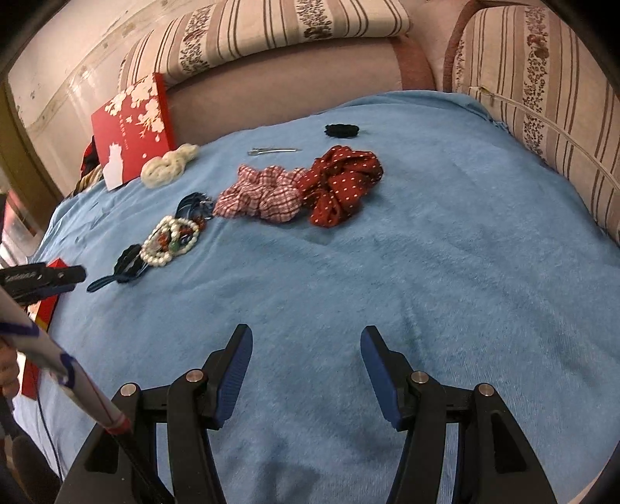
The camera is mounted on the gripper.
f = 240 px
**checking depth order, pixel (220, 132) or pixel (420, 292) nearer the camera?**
pixel (420, 292)

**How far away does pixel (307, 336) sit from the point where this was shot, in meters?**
0.145

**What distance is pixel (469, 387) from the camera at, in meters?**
0.097

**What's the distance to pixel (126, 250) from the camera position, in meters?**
0.243

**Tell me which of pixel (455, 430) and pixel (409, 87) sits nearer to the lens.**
pixel (455, 430)

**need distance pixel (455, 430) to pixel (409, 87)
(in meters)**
0.598

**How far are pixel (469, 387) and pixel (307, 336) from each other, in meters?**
0.105

